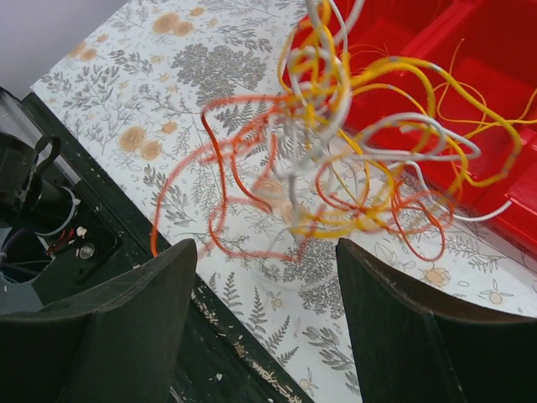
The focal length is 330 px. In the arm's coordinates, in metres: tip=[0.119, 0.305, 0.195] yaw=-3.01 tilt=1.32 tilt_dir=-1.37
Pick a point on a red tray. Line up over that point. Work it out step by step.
Red tray: pixel (495, 62)
Spot straight below the gripper: (315, 304)
Error right in the picture: about 0.208 m
Error up in the picture: about 0.239 m
Picture right, in the arm's axes = (cos(yaw), sin(yaw)) = (cos(-3.01), sin(-3.01)) = (-0.991, -0.131)
Picture up, in the arm's axes = (-sin(yaw), cos(yaw)) = (0.131, -0.991)
Move = error right * picture right + error up * picture up = 0.208 * (-0.991, -0.131) + 0.239 * (0.131, -0.991) = (-0.175, -0.264) m
New position = tip + move = (0.119, 0.305) + (-0.175, -0.264) = (-0.056, 0.041) m
Length of the move = sqrt((-0.175)^2 + (-0.264)^2) = 0.317 m
Already lined up (within 0.02 m)? 0.317 >= 0.02, so no
